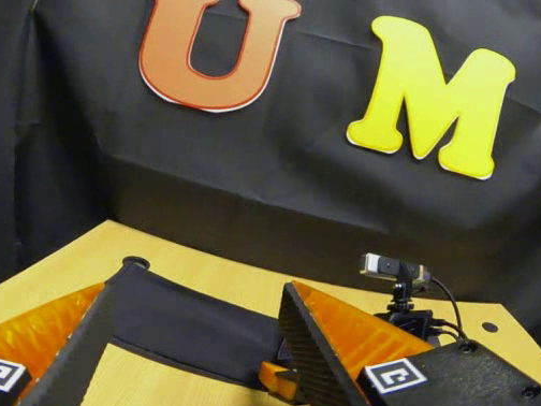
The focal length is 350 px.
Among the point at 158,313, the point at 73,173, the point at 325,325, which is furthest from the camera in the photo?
the point at 73,173

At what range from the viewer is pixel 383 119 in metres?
0.58

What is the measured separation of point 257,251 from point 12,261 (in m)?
0.59

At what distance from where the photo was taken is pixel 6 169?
57.0cm

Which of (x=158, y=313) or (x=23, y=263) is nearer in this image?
(x=158, y=313)

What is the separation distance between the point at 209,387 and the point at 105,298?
1.063 ft

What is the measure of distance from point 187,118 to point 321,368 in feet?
1.89

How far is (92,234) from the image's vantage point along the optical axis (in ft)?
2.09

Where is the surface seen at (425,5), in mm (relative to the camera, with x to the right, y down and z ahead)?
(330, -412, 521)

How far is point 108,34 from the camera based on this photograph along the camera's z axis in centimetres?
52.8

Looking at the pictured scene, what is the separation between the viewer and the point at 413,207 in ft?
2.04

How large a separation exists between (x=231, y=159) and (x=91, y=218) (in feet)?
1.28

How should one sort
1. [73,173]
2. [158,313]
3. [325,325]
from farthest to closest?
[73,173] → [158,313] → [325,325]

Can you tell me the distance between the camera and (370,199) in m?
0.62

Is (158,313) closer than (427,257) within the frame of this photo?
Yes

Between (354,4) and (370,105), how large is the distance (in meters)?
0.22

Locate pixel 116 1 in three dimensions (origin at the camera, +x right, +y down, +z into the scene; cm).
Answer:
(-28.9, -44.2, 50.9)

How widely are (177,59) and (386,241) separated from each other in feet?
1.86

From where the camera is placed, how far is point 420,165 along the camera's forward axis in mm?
605

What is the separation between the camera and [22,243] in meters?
0.68

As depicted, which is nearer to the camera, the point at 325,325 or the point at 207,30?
the point at 325,325

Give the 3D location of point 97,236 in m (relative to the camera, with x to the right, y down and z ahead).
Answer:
(-0.347, 0.089, 0.634)

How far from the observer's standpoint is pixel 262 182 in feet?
2.04
